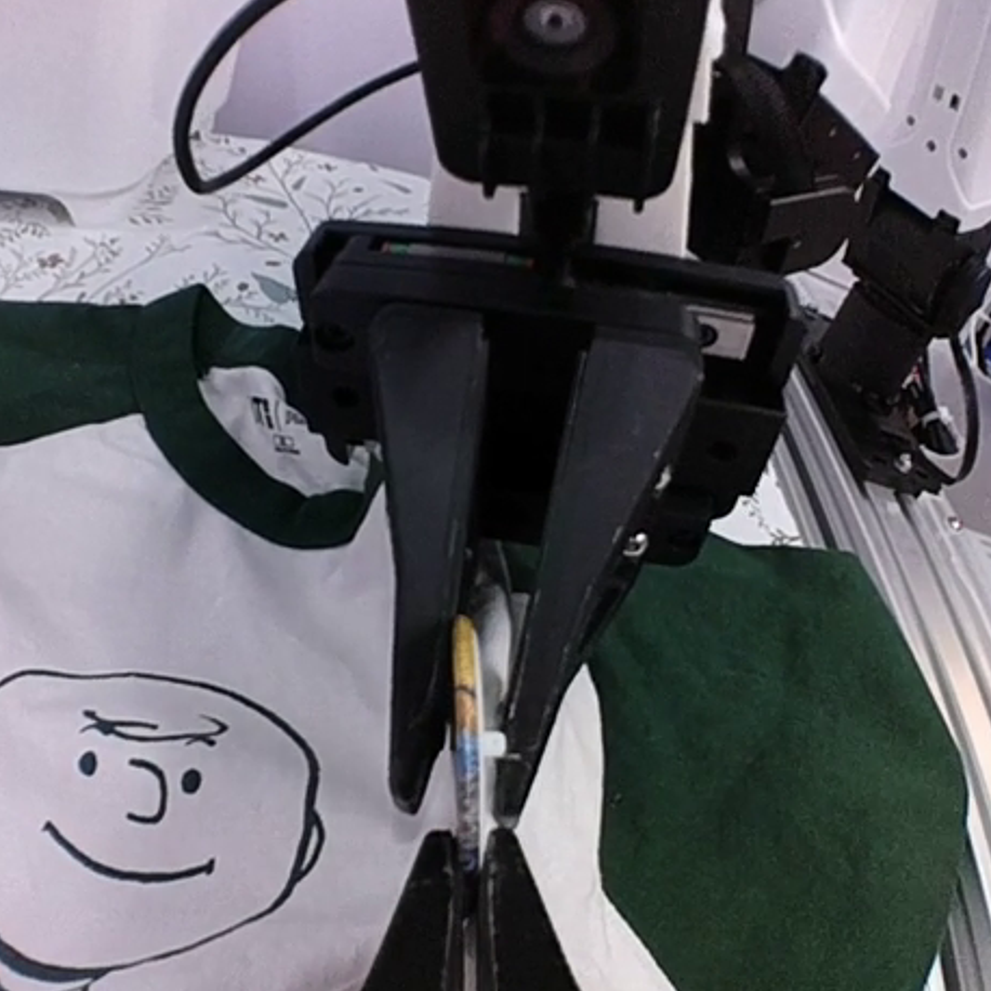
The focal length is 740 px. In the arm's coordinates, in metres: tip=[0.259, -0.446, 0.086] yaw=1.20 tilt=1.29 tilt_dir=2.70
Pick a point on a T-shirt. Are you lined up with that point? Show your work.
T-shirt: pixel (87, 578)
Going straight down, the gripper lands at: (470, 864)
Offset right in the picture ≈ -0.098 m
Offset up in the picture ≈ 0.095 m
Picture right, in the arm's axes = (cos(yaw), sin(yaw)) = (cos(1.20), sin(1.20)) = (0.362, 0.932)
Picture up, in the arm's axes = (-sin(yaw), cos(yaw)) = (-0.932, 0.362)
Move = offset right * picture right + offset up * picture up = -0.098 * (0.362, 0.932) + 0.095 * (-0.932, 0.362) = (-0.124, -0.057) m
New position = tip + move = (0.259, -0.446) + (-0.124, -0.057) = (0.135, -0.503) m
Distance to move = sqrt((-0.124)^2 + (-0.057)^2) = 0.136 m
Lined up (within 0.02 m)? 0.136 >= 0.02, so no
